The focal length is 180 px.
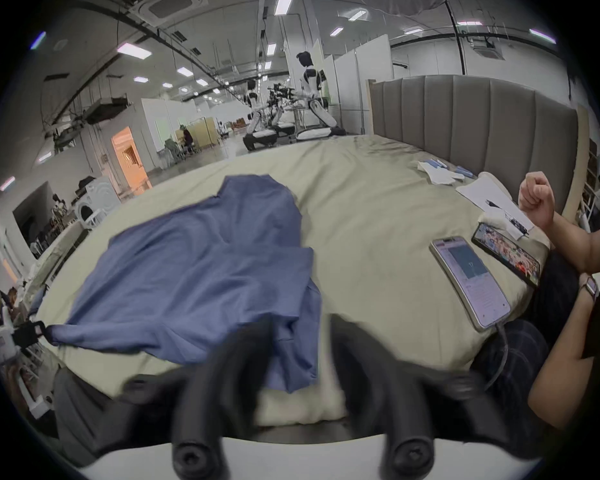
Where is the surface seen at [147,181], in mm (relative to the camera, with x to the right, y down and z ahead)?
(-5228, -2013, 4672)

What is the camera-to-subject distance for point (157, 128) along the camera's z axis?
15.557 ft

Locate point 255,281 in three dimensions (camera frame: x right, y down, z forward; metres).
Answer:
(-0.055, 0.052, 0.219)

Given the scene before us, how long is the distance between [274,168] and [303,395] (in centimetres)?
62.7

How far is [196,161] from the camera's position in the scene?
4817mm

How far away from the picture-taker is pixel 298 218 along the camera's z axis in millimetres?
309

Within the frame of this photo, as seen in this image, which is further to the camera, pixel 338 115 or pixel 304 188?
pixel 338 115

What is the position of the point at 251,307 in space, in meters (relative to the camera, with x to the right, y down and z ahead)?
(-0.048, 0.067, 0.170)

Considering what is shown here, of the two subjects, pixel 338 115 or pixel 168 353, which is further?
pixel 338 115

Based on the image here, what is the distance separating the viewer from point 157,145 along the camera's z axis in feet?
16.108

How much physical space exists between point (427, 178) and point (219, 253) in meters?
0.534

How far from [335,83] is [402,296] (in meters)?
4.727

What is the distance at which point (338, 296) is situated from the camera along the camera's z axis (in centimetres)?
20.3

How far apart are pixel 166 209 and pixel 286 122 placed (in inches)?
204.71

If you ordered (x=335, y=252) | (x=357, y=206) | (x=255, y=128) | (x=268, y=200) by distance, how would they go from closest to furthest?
(x=335, y=252), (x=357, y=206), (x=268, y=200), (x=255, y=128)

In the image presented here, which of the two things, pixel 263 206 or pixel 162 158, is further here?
pixel 162 158

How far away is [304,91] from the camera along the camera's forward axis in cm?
184.7

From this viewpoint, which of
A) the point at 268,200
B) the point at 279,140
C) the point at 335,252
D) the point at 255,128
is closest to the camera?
the point at 335,252

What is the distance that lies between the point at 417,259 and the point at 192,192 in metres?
0.715

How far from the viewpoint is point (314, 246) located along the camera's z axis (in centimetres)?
27.4

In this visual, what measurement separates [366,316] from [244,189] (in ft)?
1.322

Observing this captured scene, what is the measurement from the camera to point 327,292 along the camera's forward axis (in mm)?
210

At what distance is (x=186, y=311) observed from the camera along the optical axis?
0.648 feet
